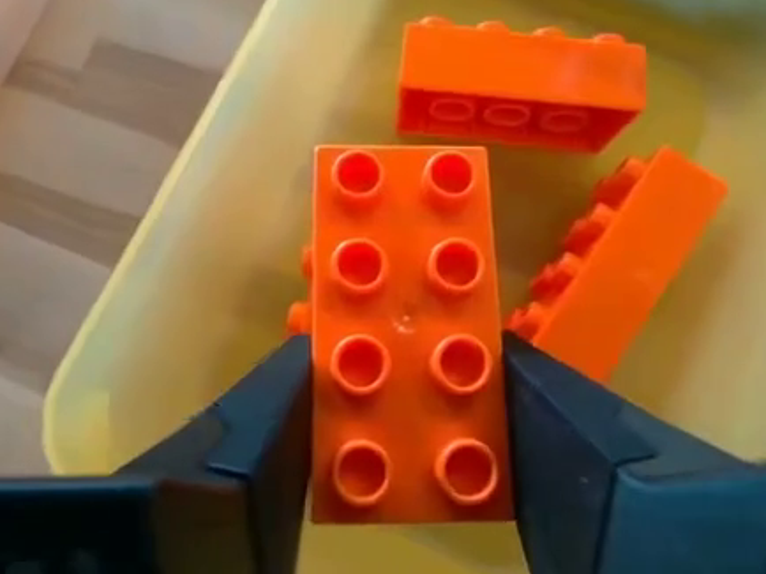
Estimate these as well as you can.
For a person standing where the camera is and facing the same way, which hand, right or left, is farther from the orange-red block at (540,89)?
left

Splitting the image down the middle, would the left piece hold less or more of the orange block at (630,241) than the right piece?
less

